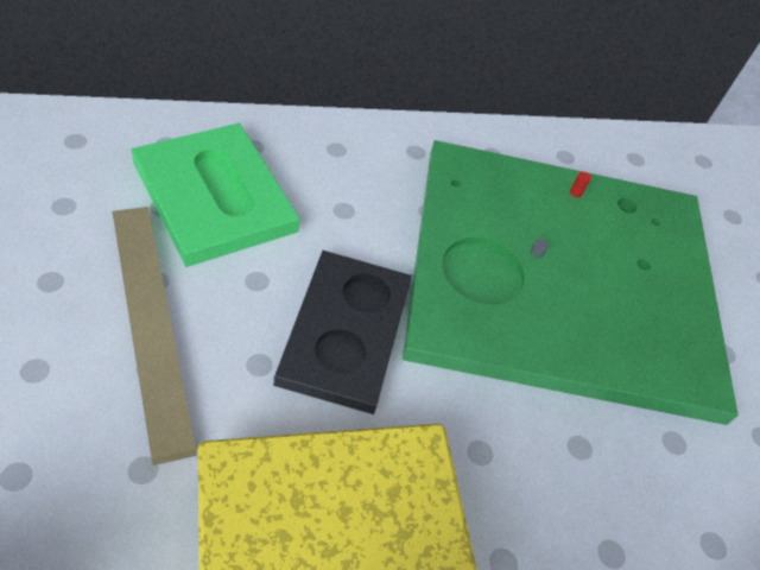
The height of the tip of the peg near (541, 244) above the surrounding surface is 6 mm.
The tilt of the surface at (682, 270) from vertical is 90°.
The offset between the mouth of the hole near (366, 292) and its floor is 6 mm.
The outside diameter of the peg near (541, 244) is 8 mm.
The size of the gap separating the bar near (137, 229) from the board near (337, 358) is 39 mm.
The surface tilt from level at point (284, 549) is 0°.
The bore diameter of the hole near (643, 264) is 8 mm.
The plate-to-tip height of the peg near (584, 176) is 14 mm.
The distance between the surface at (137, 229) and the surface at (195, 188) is 38 mm.
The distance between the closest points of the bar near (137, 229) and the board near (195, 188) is 5 mm.
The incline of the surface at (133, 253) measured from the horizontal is 0°.
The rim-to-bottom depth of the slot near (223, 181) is 6 mm.
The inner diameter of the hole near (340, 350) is 24 mm.
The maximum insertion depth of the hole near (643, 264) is 6 mm.
